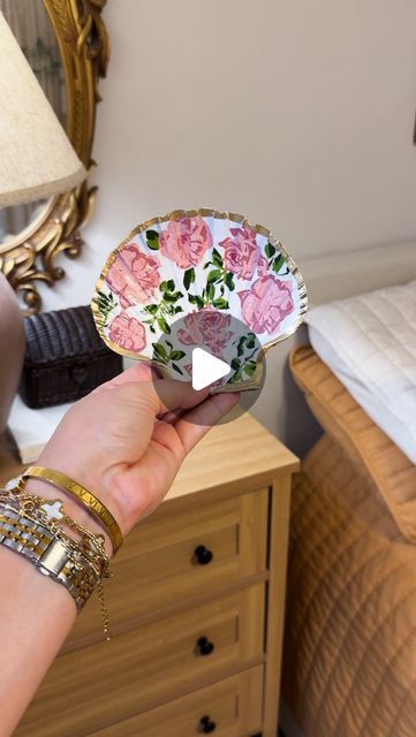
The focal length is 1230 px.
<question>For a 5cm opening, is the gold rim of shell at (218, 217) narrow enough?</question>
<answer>no</answer>
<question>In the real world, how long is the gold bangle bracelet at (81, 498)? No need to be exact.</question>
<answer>Estimated 6cm.</answer>
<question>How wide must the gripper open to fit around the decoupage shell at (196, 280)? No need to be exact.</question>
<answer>Roughly 12cm.</answer>
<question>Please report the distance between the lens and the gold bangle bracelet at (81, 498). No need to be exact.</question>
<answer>It's roughly 65cm from the lens.</answer>
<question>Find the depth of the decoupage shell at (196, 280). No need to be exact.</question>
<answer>Somewhere near 75cm.</answer>
